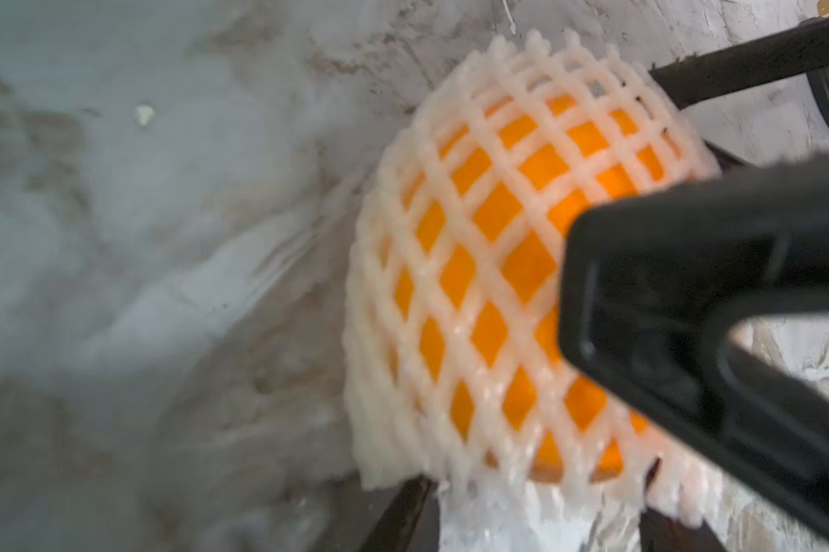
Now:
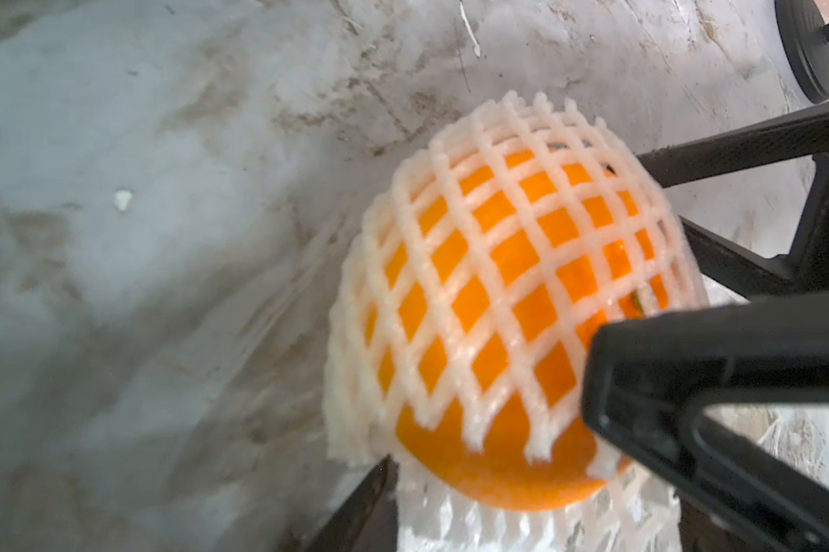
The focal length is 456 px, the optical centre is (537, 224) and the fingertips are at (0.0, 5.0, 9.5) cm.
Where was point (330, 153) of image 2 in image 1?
[361, 103]
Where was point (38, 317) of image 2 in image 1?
[42, 220]
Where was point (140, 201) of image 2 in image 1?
[162, 119]
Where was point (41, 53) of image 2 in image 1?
out of view
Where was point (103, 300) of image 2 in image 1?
[112, 215]
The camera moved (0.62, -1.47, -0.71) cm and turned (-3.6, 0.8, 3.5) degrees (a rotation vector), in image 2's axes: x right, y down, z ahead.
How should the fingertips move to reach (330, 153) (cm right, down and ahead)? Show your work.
Same point in image 1: (361, 103)
Lens distortion: small
Without the rotation = (361, 103) rotated by (3.6, -0.8, -3.5) degrees = (342, 83)
Shift in y = 83 - 153 = -70 px
Pixels from centre = 83 - 224 = -141 px
Depth = (focal length * move down - pixels from centre * move ahead) / shift = (456 * (-1.47) - (-141) * (-0.71)) / (-70) = (-670.32 - 100.11) / (-70) = -770.43 / (-70) = 11.0 cm
Right of the camera = (x - centre x) * depth / focal length = (330 - 537) * 11.0 / 456 = -5.0 cm
Down from the camera = (y - centre y) * depth / focal length = (153 - 224) * 11.0 / 456 = -1.7 cm
Offset = (right, down, depth) - fingertips = (-5.0, -1.7, 11.0) - (0.0, 5.0, 9.5) = (-5.0, -6.7, 1.5) cm
Between the fingers? no
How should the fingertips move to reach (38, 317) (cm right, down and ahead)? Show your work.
Same point in image 1: (42, 220)
Lens distortion: small
Without the rotation = (42, 220) rotated by (3.6, -0.8, -3.5) degrees = (28, 222)
Shift in y = 222 - 317 = -95 px
Pixels from centre = 222 - 224 = -2 px
Depth = (focal length * move down - pixels from centre * move ahead) / shift = (456 * (-1.47) - (-2) * (-0.71)) / (-95) = (-670.32 - 1.42) / (-95) = -671.74 / (-95) = 7.1 cm
Right of the camera ≈ -7.8 cm
Down from the camera ≈ 1.3 cm
Offset = (right, down, depth) - fingertips = (-7.8, 1.3, 7.1) - (0.0, 5.0, 9.5) = (-7.8, -3.7, -2.4) cm
Between the fingers? no
